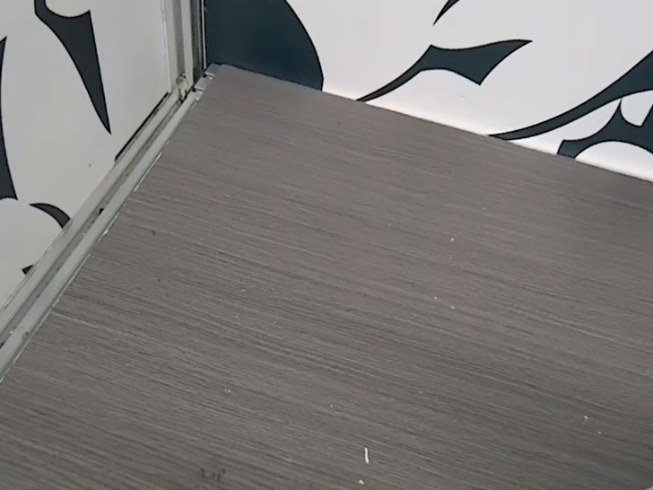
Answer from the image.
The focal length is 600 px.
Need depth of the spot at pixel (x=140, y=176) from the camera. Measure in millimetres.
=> 542 millimetres
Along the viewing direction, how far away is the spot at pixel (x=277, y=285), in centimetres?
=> 47.4 centimetres
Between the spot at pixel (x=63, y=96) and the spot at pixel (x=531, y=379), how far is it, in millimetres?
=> 435 millimetres
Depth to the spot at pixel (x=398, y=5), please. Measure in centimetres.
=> 63.5 centimetres
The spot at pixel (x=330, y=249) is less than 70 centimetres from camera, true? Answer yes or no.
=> yes
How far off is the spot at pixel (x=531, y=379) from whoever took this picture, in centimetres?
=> 44.0 centimetres
